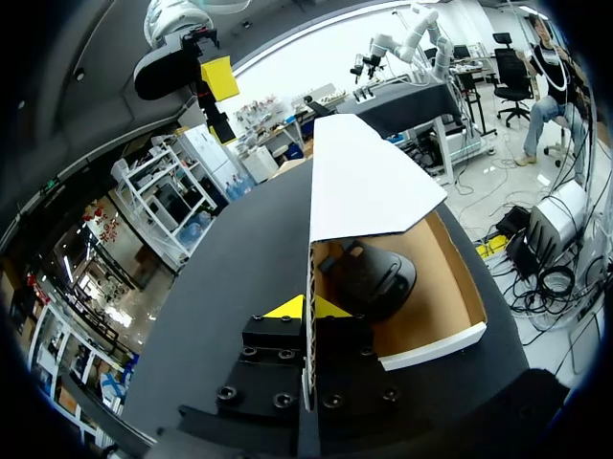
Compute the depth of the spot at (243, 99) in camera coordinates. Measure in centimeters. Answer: 414.1
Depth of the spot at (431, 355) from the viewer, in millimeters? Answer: 103
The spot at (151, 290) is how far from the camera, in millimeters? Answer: 3070
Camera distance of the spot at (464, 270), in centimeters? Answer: 13.1
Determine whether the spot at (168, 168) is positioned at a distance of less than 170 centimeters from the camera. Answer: No.
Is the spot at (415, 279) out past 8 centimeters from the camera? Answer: Yes.
